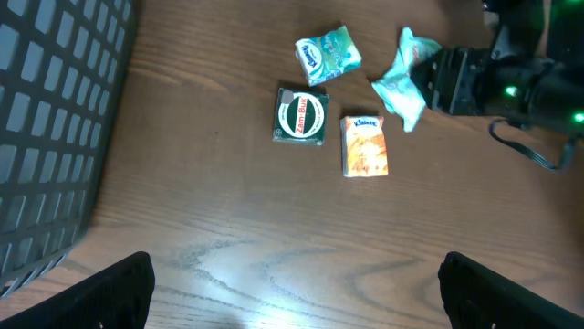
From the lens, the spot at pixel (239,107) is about 378 mm away.
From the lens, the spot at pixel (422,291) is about 385 mm away.
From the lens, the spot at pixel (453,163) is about 400 mm away.
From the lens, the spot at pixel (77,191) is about 298 mm away.
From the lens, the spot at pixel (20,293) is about 341 mm away.
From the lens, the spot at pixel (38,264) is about 261 mm away.
